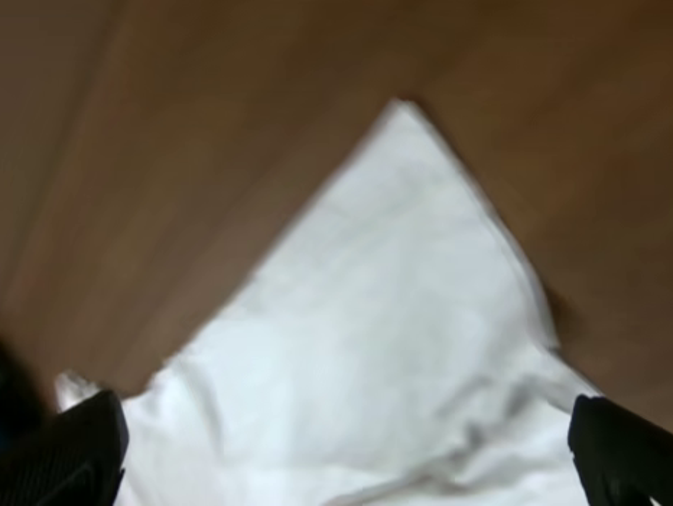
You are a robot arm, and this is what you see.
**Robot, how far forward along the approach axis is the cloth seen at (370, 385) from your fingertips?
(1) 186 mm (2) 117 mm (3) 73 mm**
1

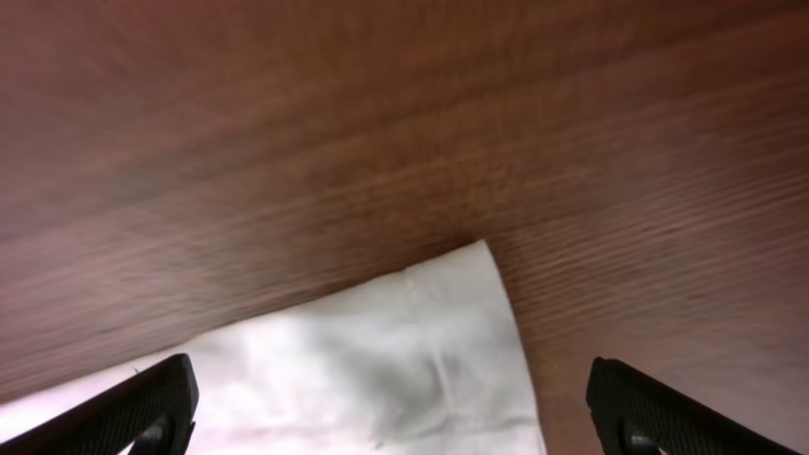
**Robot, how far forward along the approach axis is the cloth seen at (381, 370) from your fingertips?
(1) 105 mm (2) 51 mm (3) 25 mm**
3

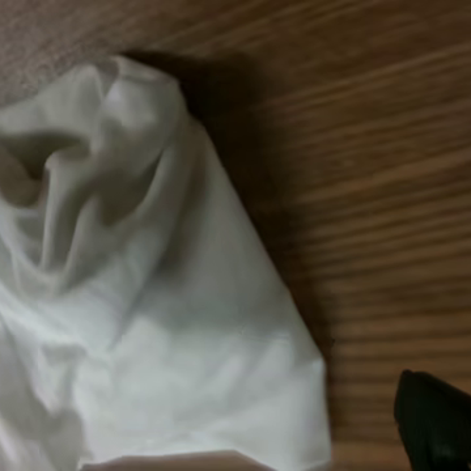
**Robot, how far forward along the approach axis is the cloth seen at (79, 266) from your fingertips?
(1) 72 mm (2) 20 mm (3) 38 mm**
3

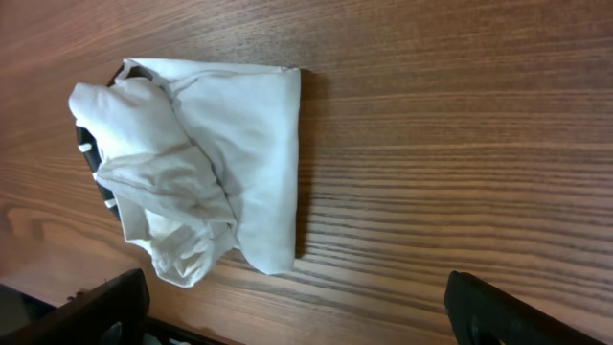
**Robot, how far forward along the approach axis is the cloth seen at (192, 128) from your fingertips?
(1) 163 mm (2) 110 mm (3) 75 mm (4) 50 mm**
1

